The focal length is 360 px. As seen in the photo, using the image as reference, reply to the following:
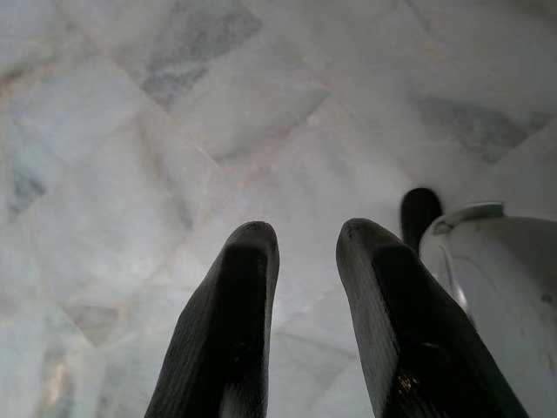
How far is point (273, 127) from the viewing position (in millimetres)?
651

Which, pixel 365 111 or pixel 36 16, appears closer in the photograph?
pixel 365 111

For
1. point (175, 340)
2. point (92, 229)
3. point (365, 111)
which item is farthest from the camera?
point (92, 229)

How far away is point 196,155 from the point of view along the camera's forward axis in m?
0.68

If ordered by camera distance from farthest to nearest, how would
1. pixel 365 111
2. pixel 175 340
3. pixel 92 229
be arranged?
pixel 92 229, pixel 365 111, pixel 175 340

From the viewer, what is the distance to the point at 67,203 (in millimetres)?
738

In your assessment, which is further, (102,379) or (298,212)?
(102,379)

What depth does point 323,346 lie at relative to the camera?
656 mm

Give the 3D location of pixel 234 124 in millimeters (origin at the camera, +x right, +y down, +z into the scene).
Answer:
(-88, -157, 663)

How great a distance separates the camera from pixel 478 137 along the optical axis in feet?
1.97

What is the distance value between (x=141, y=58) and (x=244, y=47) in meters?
0.21

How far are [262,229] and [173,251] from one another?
65.0 centimetres

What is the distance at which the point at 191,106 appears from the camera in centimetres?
67.5

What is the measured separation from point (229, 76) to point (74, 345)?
0.64 meters

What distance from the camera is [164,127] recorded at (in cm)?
68.7

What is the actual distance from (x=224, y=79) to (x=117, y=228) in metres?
0.36

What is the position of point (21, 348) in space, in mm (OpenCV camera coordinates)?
(-575, 307, 784)

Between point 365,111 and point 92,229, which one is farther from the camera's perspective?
point 92,229

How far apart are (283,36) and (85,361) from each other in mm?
766

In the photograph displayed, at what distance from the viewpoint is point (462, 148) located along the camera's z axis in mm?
605

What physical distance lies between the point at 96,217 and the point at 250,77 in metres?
0.42

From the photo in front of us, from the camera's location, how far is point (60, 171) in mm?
739

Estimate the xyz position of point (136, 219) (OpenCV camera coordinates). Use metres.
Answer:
(-0.290, 0.021, 0.709)
